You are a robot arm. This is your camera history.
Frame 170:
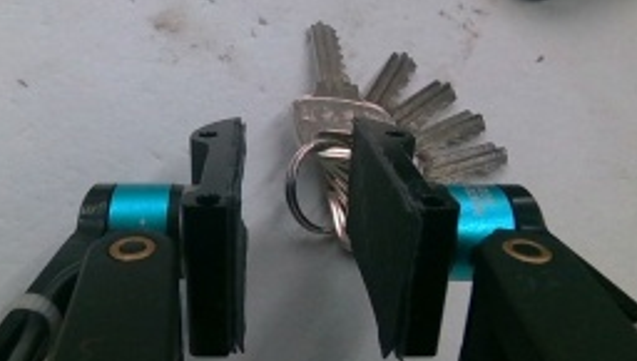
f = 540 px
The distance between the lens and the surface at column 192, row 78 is 5 inches.
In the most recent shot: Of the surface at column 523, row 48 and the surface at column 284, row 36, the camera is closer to the surface at column 284, row 36.
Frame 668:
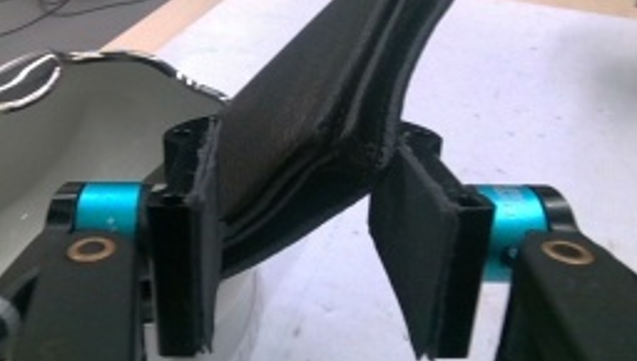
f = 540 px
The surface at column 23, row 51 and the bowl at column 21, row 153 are 71 inches apart.
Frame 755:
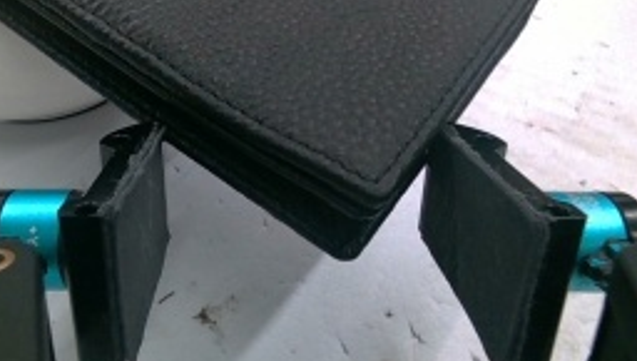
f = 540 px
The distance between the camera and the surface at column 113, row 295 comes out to 3 inches.
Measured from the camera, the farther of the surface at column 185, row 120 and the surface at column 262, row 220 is the surface at column 262, row 220.
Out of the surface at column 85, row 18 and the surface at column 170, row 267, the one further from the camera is the surface at column 170, row 267.
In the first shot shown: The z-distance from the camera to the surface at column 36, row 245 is 4 inches.
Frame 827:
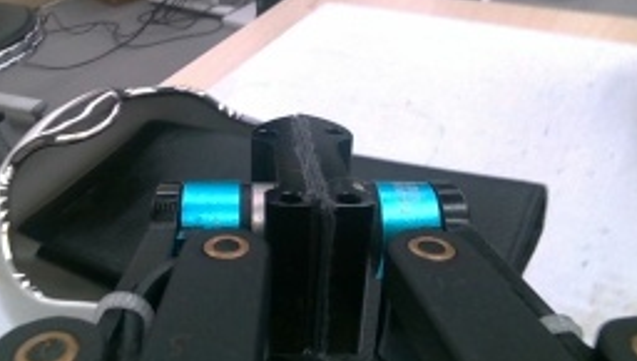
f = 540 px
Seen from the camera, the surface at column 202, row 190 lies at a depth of 4 inches.
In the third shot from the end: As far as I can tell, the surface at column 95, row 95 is 9 inches from the camera.
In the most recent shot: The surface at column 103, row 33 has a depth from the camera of 87 inches.
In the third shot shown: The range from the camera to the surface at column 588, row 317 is 7 inches.
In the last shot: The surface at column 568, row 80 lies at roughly 19 inches from the camera.
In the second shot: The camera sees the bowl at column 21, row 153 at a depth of 8 inches.
